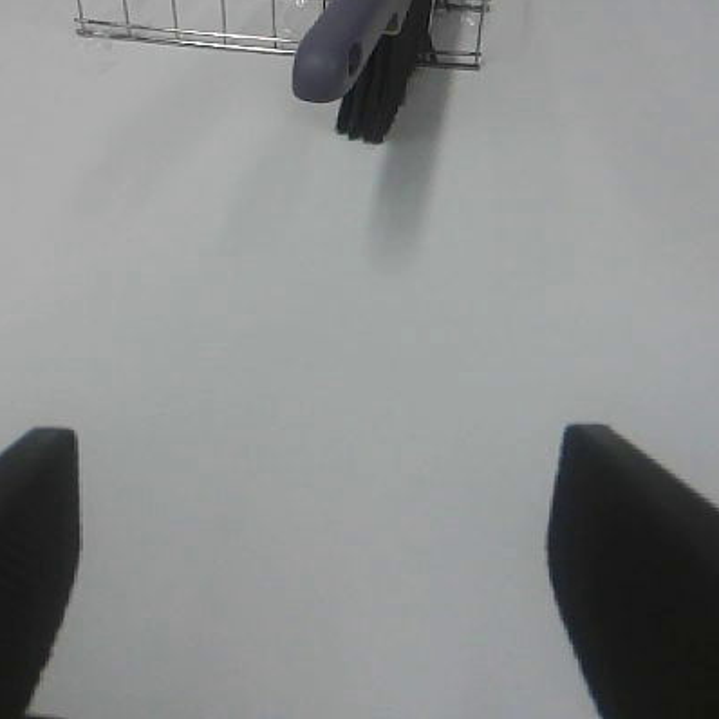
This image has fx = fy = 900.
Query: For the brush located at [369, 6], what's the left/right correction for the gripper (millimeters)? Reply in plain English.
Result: For the fingers to line up with the brush located at [369, 6], the hand should shift 35 millimetres right.
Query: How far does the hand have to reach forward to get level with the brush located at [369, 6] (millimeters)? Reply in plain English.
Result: Moving straight along its axis, the tool tip reaches the level of the brush located at [369, 6] after 370 millimetres.
